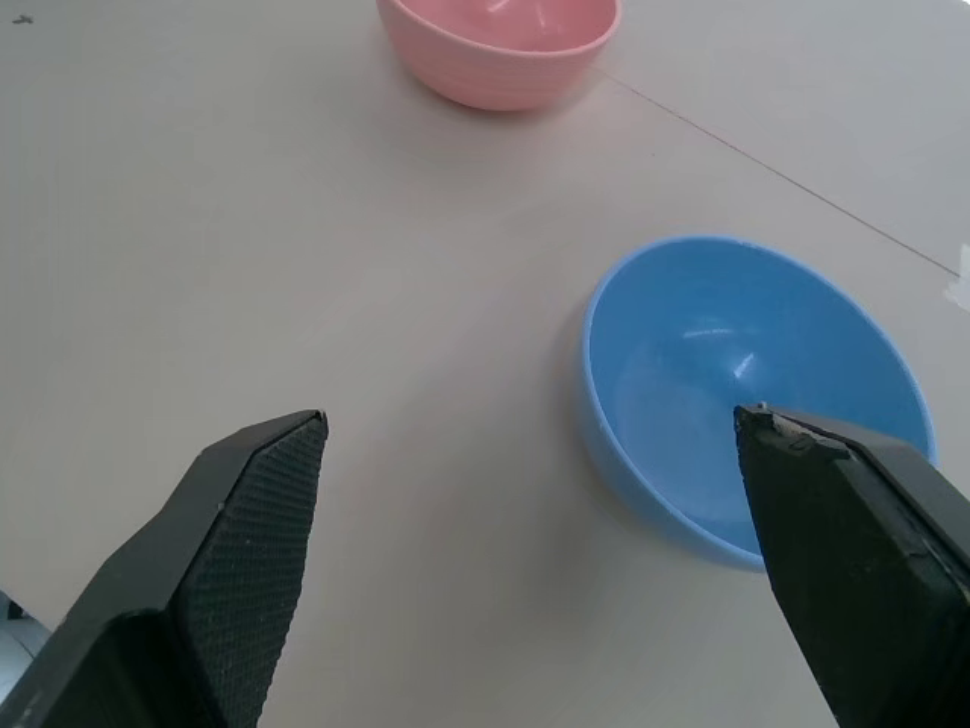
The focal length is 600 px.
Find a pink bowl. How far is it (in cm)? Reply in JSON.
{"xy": [490, 53], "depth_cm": 27.3}
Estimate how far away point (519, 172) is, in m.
0.318
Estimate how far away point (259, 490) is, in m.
0.075
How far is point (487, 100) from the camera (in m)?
0.310
